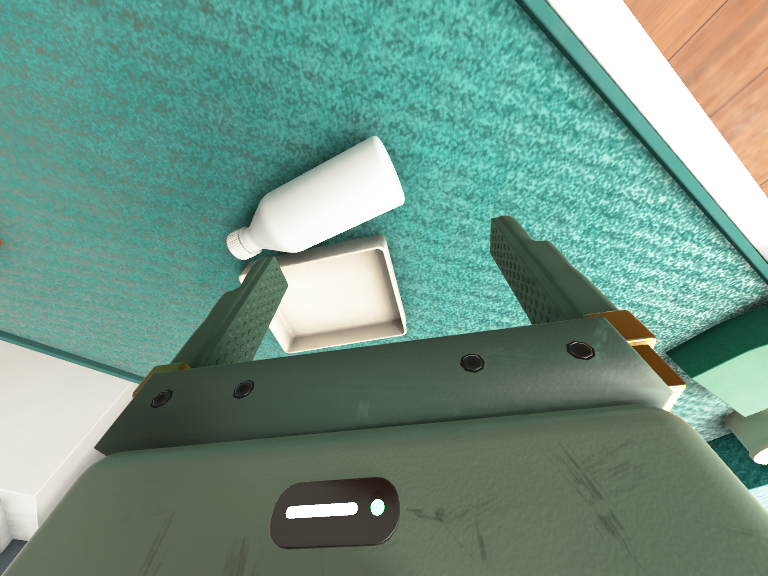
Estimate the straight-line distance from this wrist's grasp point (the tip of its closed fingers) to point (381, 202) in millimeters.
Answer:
123

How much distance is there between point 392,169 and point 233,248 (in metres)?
0.18

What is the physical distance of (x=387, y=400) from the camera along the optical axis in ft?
0.18

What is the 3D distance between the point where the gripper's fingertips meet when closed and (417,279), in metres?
0.23

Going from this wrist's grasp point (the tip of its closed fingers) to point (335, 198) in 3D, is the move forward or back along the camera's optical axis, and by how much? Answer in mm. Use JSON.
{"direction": "forward", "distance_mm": 104}

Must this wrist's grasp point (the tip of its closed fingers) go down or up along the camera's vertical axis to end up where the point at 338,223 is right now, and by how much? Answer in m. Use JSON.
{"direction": "up", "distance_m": 0.043}

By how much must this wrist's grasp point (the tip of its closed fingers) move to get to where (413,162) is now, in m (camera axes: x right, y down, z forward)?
(0.032, -0.112, 0.146)

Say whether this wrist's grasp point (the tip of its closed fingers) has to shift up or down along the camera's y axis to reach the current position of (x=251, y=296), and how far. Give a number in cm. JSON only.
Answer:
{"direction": "down", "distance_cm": 2.1}

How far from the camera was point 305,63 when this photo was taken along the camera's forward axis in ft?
0.82

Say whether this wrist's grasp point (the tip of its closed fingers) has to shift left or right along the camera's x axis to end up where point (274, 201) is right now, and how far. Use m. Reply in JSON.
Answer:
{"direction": "left", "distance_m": 0.101}

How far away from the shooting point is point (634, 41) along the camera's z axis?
0.939ft

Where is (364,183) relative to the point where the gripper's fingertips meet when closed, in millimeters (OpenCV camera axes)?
(-15, -72, 96)

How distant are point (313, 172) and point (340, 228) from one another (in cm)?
5.5

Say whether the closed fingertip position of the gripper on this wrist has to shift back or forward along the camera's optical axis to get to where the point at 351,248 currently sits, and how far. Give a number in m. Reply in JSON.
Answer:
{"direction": "forward", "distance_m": 0.175}

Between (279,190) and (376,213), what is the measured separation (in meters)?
0.10

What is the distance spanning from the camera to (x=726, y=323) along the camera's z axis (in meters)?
0.41

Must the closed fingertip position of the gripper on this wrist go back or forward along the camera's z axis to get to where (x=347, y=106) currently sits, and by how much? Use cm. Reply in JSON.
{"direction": "forward", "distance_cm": 11.8}

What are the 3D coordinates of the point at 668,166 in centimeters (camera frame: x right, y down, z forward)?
(28.5, -12.2, 28.9)

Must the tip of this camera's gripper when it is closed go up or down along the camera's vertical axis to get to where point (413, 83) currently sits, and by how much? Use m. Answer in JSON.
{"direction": "up", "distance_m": 0.166}

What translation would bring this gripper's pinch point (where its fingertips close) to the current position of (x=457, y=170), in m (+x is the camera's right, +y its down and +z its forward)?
(0.078, -0.105, 0.150)
